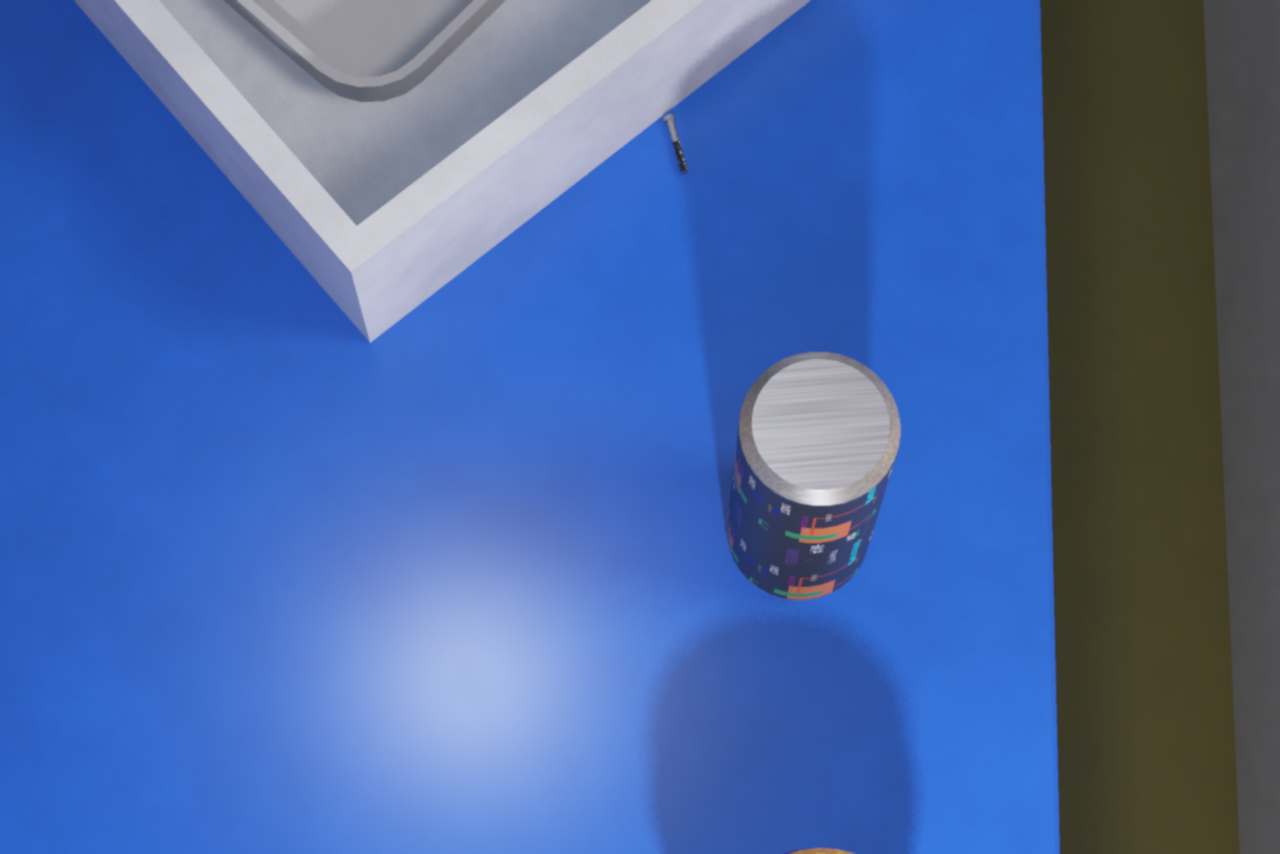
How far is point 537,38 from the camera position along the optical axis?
1.090 metres

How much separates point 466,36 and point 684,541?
0.221 m

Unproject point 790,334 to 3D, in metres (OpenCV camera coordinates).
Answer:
(0.057, -0.035, 1.055)

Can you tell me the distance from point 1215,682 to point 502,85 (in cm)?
91.3

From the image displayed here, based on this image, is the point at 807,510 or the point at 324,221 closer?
the point at 807,510

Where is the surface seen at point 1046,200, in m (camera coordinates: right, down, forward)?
(0.284, -0.158, 1.933)

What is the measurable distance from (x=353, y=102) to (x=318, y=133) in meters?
0.019

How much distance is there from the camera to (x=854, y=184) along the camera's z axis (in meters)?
1.074

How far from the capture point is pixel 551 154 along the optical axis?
1.031 m

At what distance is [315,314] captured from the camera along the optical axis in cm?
105.7

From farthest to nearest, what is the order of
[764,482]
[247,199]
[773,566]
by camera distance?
[247,199] → [773,566] → [764,482]

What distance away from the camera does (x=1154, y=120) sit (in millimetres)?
1952

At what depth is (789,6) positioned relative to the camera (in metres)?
1.087

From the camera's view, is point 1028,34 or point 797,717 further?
point 1028,34

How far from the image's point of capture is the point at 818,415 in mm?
905

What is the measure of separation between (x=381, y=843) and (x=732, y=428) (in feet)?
0.664

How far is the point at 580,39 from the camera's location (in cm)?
109.0

